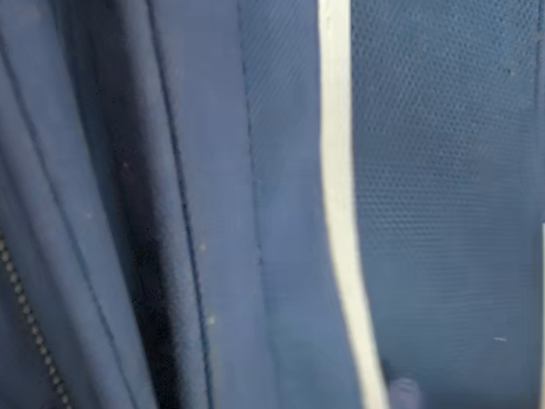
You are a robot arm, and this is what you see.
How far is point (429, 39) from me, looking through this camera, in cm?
The distance between the lens and point (429, 39) is 15.7 cm.
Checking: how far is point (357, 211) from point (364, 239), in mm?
Straight-line distance, point (357, 211) to point (364, 239): 7 mm.
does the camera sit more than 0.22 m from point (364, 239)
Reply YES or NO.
NO
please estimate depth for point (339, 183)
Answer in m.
The range from the camera to point (339, 183) is 0.126 m.
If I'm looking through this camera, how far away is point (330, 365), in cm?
From the lens, point (330, 365) is about 11.6 cm away.
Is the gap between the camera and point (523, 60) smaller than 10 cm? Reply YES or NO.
NO
